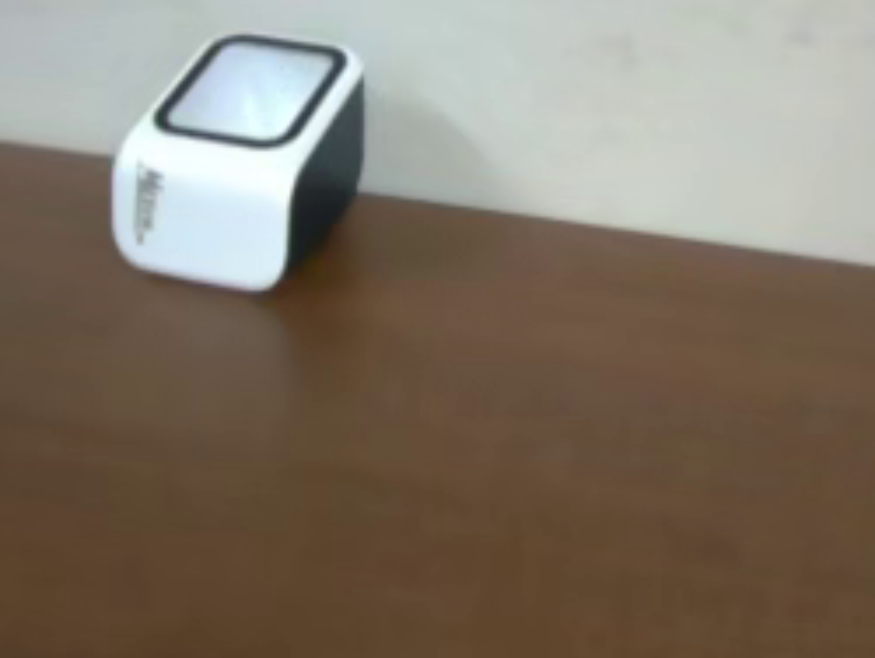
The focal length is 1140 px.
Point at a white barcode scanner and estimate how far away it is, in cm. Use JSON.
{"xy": [243, 155], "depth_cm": 51.8}
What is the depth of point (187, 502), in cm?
39.9
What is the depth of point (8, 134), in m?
0.69
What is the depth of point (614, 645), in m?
0.35
